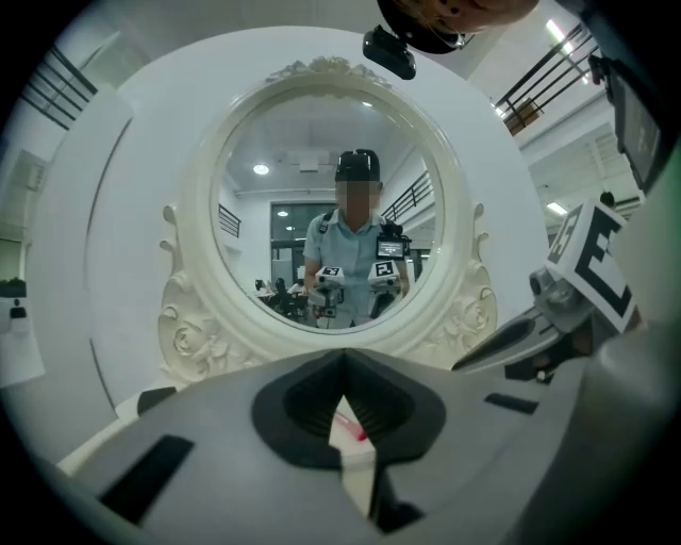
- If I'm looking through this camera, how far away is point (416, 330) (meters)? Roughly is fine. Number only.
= 0.22
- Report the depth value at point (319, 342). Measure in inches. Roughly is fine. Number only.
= 8
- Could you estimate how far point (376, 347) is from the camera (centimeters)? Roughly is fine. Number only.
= 21
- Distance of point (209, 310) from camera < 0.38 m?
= yes
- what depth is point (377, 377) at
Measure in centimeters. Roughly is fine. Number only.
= 7
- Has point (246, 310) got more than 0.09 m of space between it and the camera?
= yes
